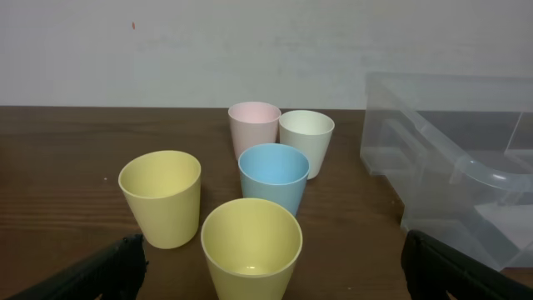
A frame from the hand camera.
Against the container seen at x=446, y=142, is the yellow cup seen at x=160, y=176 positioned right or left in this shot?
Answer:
Left.
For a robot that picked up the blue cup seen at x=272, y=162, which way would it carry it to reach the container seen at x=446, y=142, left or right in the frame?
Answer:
Right.
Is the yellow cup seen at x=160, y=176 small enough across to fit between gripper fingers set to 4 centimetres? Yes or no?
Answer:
No.
